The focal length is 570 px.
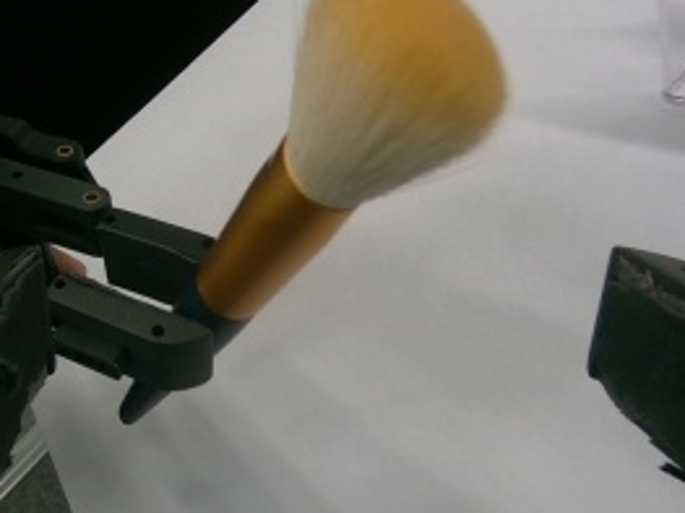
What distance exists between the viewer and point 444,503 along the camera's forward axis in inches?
7.69

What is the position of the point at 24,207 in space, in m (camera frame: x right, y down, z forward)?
(-0.090, -0.014, 0.149)

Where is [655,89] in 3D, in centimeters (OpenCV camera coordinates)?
(13.5, -7.3, 26.5)

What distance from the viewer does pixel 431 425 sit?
213 mm

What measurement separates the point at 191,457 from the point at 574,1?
1.012 feet

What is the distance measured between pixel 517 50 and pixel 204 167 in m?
0.205

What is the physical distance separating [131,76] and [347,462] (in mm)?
943

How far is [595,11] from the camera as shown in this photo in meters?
0.311

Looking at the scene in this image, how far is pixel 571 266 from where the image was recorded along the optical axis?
0.755ft

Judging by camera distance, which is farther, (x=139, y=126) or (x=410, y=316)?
(x=139, y=126)

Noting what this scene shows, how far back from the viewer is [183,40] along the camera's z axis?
1014mm

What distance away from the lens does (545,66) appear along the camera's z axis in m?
0.302

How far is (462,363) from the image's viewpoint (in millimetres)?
223

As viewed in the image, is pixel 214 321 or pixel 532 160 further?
pixel 532 160

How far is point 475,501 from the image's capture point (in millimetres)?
193

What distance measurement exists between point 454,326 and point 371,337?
3.5cm

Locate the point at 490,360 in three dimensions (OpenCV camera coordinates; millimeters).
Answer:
(54, 38, 219)

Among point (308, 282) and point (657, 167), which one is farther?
point (308, 282)

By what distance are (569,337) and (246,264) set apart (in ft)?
0.478

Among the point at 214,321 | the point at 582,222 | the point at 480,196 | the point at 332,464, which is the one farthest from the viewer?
the point at 480,196

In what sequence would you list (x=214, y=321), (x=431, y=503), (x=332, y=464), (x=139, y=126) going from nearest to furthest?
(x=214, y=321) → (x=431, y=503) → (x=332, y=464) → (x=139, y=126)

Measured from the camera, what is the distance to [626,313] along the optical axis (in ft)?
0.291

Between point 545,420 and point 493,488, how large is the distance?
29 mm
